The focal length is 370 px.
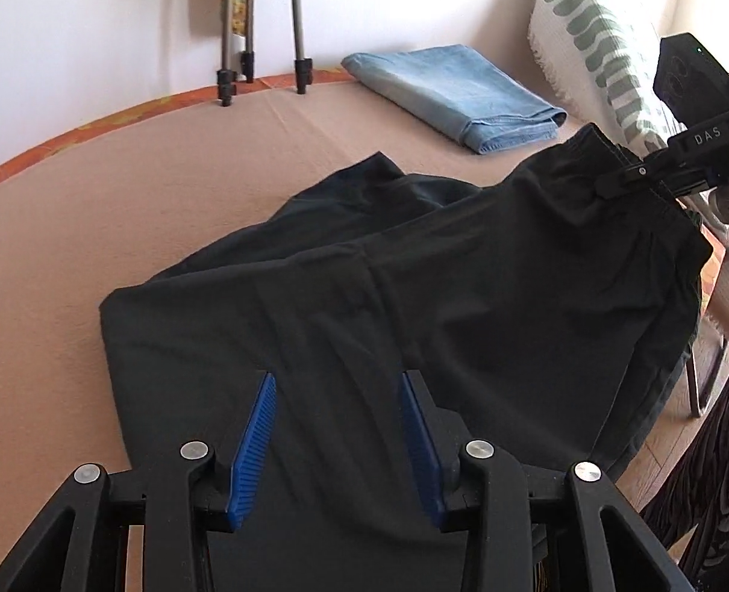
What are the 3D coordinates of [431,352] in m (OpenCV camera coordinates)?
(0.037, 0.031, 0.200)

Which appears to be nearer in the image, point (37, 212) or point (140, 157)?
point (37, 212)

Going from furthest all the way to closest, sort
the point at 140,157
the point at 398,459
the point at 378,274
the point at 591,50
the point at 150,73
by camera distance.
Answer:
the point at 591,50 > the point at 150,73 > the point at 140,157 > the point at 378,274 > the point at 398,459

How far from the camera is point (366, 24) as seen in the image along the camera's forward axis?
1.691 ft

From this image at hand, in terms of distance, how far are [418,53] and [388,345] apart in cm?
55.4

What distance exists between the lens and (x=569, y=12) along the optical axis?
52.5 centimetres

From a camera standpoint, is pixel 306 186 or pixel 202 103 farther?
pixel 202 103

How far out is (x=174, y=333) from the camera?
19.5 cm

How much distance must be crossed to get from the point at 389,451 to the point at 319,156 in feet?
0.959

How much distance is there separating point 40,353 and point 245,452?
228 mm

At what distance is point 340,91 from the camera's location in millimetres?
492

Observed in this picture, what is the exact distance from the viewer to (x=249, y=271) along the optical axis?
0.216 metres

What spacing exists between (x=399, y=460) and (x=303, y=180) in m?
0.256

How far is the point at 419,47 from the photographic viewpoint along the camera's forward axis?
602 mm

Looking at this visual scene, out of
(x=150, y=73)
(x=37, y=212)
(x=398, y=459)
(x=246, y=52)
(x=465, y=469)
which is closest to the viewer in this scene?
(x=465, y=469)

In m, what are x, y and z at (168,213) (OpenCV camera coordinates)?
(-0.168, -0.071, 0.282)

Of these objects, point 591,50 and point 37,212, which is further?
point 591,50

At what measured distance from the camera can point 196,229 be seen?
0.894 feet

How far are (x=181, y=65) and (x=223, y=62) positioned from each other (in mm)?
98

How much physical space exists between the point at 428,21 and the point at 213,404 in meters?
0.732

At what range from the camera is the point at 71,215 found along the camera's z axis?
0.272m

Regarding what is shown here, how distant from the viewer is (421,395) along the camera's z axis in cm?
9.8

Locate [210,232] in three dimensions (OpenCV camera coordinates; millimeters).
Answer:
(-121, -50, 271)
